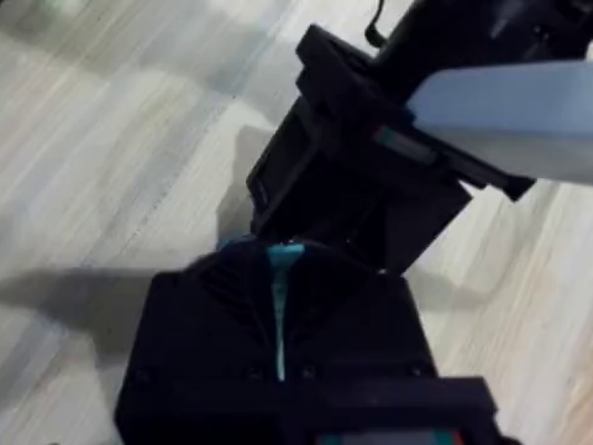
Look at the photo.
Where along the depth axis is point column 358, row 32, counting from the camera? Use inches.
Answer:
About 14.0 in
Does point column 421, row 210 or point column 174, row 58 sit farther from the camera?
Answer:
Point column 174, row 58
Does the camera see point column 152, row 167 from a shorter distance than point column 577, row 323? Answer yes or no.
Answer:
Yes
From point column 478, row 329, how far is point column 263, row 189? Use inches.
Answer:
About 9.9 in
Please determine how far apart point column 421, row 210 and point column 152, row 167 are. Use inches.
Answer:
About 7.1 in
